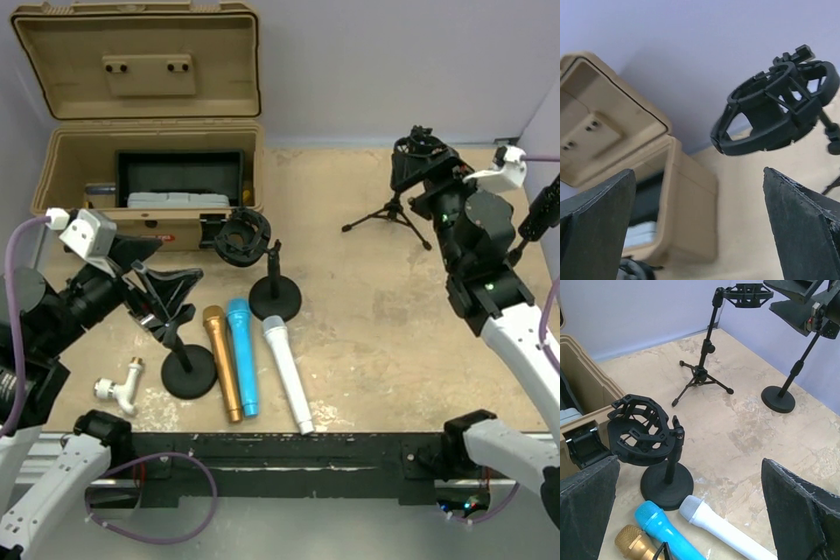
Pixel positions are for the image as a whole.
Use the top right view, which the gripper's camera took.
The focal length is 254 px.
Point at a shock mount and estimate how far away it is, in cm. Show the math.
Pixel: (774, 114)
Edges: (718, 151), (832, 64)
Apparent span = sqrt((832 - 718)**2 + (151 - 64)**2) = 143 px
Actual span ~ 9.3 cm
Distance = focal length * actual span / apparent span = 254 * 9.3 / 143 = 16.5 cm
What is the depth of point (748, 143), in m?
0.156
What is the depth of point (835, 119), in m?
0.495
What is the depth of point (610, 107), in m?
0.557
